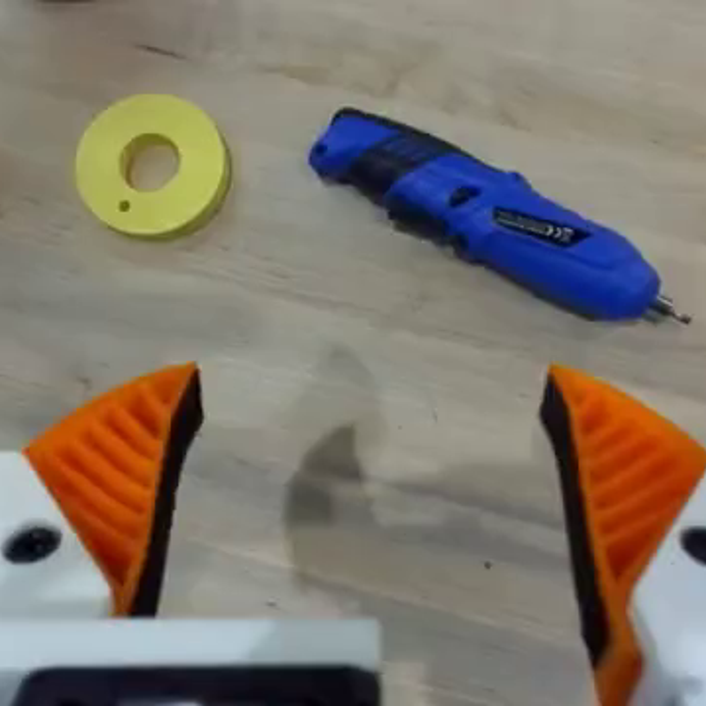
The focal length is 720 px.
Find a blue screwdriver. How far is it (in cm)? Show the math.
Position in the image: (467, 204)
Edges: (321, 134), (674, 305)
Size in the image = sqrt((674 - 321)^2 + (305 - 134)^2) = 392 px
Real size ≈ 22.5 cm
Depth = focal length * real size / size in the image = 720 * 22.5 / 392 = 41.3 cm
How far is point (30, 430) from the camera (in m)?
0.419
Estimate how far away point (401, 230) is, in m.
0.430
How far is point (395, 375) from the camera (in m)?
0.415
